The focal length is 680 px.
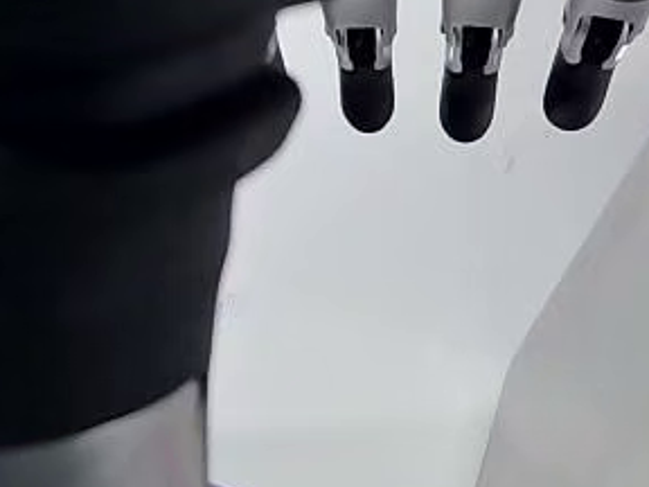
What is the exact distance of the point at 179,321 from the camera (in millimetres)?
63

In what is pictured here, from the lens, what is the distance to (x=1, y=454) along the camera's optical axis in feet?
0.21

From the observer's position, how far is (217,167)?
0.06 m

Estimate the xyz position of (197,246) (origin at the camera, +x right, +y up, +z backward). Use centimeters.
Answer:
(-1.1, 0.0, -6.0)

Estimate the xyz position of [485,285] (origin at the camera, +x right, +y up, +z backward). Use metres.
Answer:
(0.168, -0.043, -0.702)

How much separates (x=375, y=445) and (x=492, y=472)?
11.8 centimetres

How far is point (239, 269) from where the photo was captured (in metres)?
0.72

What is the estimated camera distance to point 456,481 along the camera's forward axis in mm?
631

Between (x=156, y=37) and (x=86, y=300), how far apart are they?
22 millimetres

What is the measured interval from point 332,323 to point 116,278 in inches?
25.25

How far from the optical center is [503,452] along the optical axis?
1.858 ft

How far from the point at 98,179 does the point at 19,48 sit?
0.41 inches

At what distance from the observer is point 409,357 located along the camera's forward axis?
26.58 inches

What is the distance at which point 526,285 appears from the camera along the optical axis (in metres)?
0.70

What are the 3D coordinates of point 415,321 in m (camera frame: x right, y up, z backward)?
(0.093, -0.079, -0.691)

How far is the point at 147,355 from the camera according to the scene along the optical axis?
63 mm
